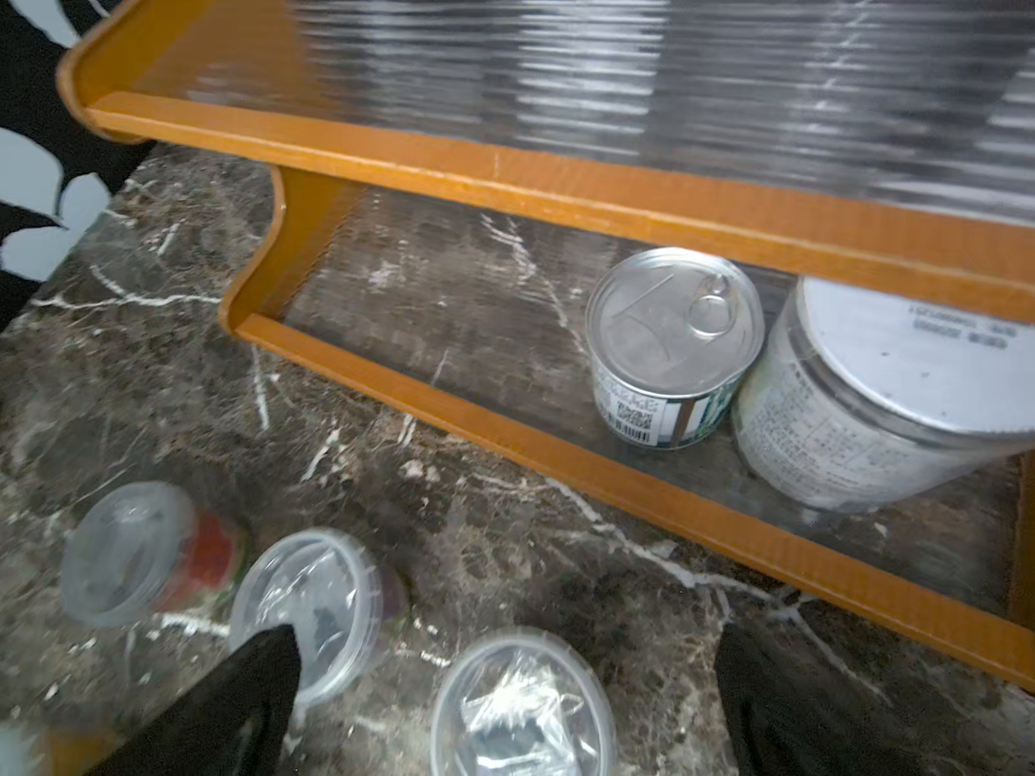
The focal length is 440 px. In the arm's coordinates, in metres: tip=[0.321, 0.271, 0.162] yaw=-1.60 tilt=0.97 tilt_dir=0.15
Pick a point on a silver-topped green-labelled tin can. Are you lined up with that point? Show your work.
Silver-topped green-labelled tin can: at (672, 313)
Going straight down, the gripper lands at: (557, 645)
Offset right in the picture ≈ 0.061 m
Offset up in the picture ≈ 0.124 m
Picture right, in the arm's axes = (cos(yaw), sin(yaw)) = (cos(-1.60), sin(-1.60)) = (-0.029, -1.000)
Picture up, in the arm's axes = (-sin(yaw), cos(yaw)) = (1.000, -0.029)
Move = offset right · picture right + offset up · picture up = 0.061 · (-0.029, -1.000) + 0.124 · (1.000, -0.029) = (0.122, -0.065) m
New position = tip + move = (0.321, 0.271) + (0.122, -0.065) = (0.443, 0.206) m
Length of the move = √(0.122² + (-0.065)²) = 0.138 m
Lined up (within 0.02 m)? 0.138 ≥ 0.02, so no
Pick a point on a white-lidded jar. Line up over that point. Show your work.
White-lidded jar: at (892, 392)
Going straight down, the gripper lands at: (557, 645)
Offset right in the picture ≈ 0.108 m
Offset up in the picture ≈ 0.062 m
Picture right, in the arm's axes = (cos(yaw), sin(yaw)) = (cos(-1.60), sin(-1.60)) = (-0.029, -1.000)
Picture up, in the arm's axes = (-sin(yaw), cos(yaw)) = (1.000, -0.029)
Move = offset right · picture right + offset up · picture up = 0.108 · (-0.029, -1.000) + 0.062 · (1.000, -0.029) = (0.059, -0.110) m
New position = tip + move = (0.321, 0.271) + (0.059, -0.110) = (0.380, 0.161) m
Length of the move = √(0.059² + (-0.110)²) = 0.125 m
Lined up before moving (within 0.02 m)? 0.125 ≥ 0.02, so no
